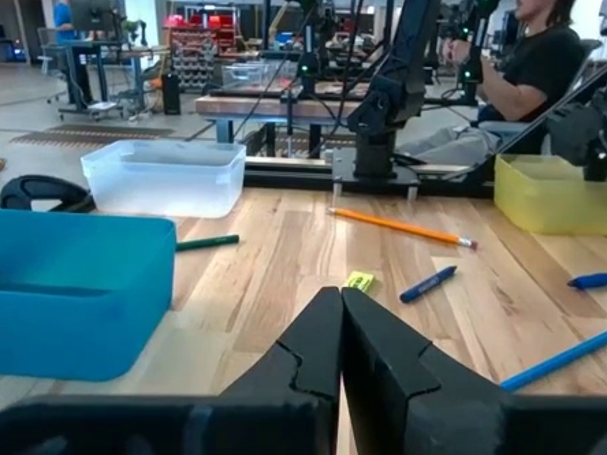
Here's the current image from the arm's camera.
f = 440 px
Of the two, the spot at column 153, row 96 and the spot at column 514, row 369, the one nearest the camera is the spot at column 514, row 369.
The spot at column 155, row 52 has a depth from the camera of 4.737 meters.
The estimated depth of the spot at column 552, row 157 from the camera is 0.596 meters.
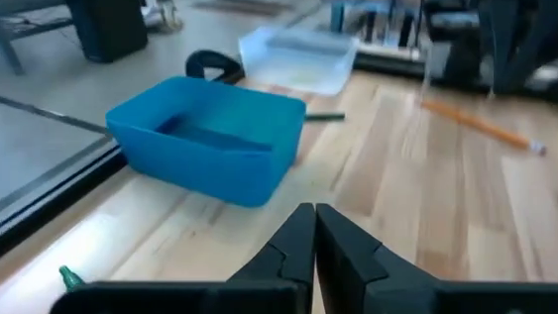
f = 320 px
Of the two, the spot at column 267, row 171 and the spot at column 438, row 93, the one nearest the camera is the spot at column 267, row 171.
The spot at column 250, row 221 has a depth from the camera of 0.307 meters.
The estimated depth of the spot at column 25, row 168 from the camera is 1.754 meters.
